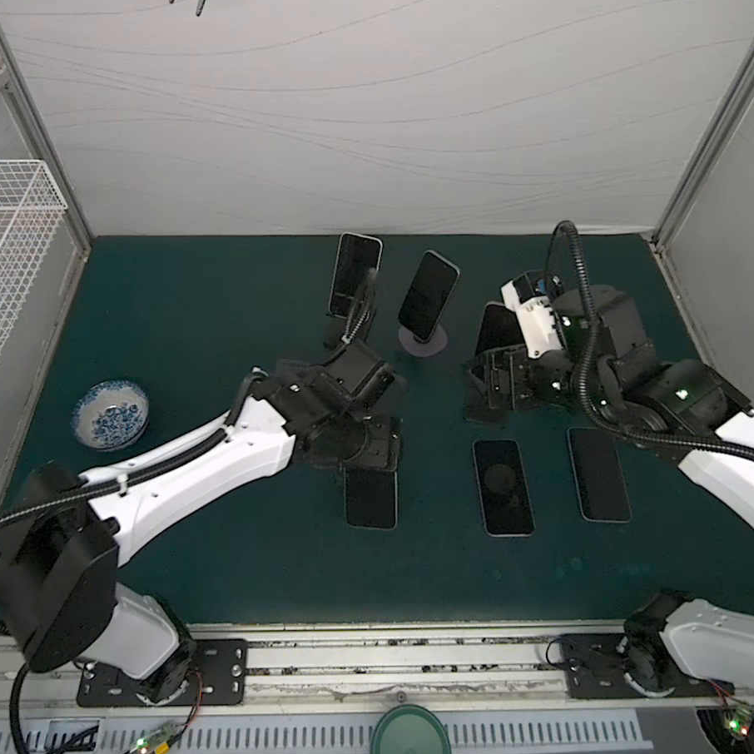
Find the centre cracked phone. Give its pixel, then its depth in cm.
(506, 502), 88.6 cm
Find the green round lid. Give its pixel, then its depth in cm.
(411, 746), 62.0 cm
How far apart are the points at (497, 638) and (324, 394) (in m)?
0.431
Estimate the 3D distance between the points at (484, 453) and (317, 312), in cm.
36.2
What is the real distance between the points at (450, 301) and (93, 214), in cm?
74.9
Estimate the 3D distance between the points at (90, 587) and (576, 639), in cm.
63.4
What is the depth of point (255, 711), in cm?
73.5
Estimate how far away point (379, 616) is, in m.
0.795
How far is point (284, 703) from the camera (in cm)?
73.7
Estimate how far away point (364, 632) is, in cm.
78.9
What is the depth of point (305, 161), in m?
1.157
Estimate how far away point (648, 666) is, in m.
0.664
